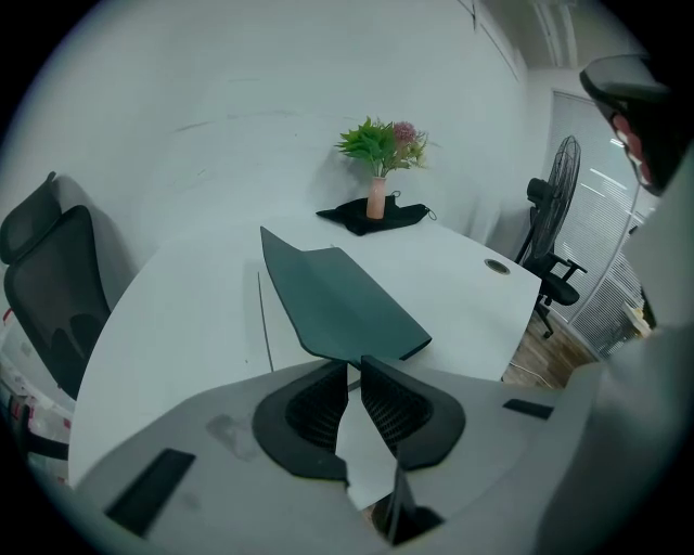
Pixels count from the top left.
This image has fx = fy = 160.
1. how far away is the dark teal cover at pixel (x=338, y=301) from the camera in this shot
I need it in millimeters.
171 mm
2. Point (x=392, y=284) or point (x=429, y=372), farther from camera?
Point (x=392, y=284)
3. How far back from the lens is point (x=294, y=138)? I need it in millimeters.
367 mm
